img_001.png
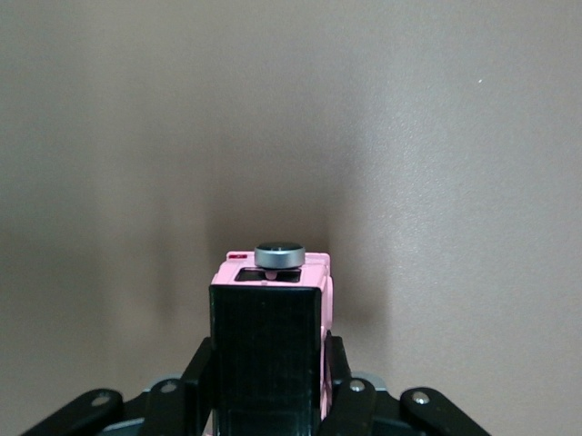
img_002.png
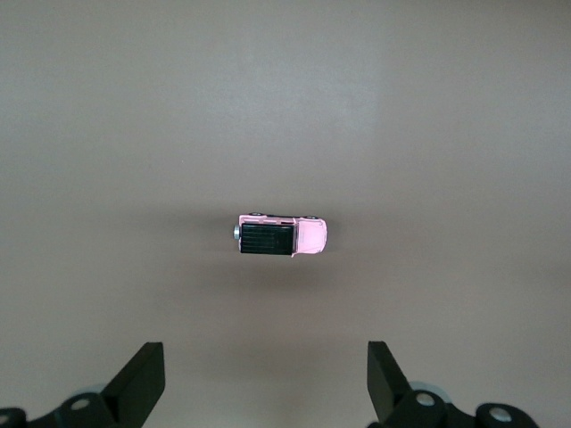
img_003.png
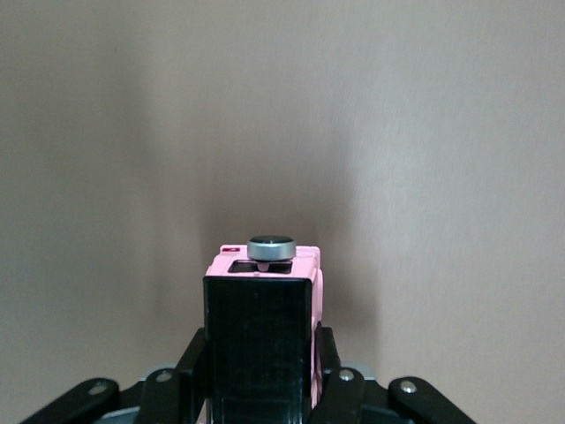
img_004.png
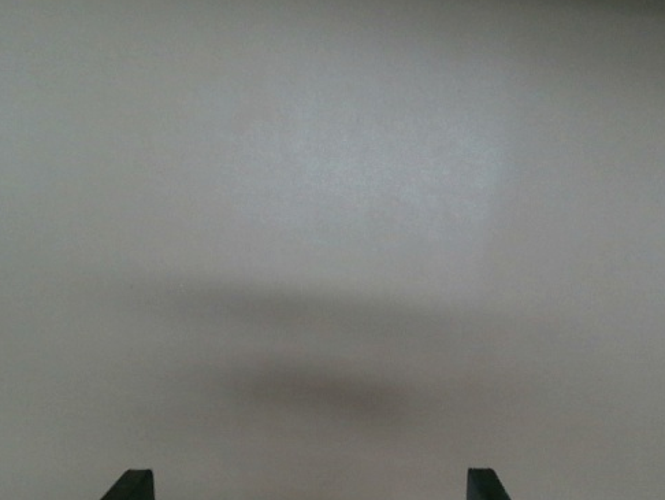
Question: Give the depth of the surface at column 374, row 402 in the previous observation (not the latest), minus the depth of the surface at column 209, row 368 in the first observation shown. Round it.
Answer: -3 centimeters.

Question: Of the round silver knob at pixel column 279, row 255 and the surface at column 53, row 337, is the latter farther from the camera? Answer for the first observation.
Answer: Yes.

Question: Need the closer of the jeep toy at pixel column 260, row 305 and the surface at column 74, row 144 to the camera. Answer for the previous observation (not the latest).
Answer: The jeep toy at pixel column 260, row 305.

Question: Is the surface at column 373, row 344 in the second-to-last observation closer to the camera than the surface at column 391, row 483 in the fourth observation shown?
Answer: Yes.

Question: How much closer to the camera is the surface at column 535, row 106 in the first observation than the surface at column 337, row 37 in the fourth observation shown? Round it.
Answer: 32 centimeters.

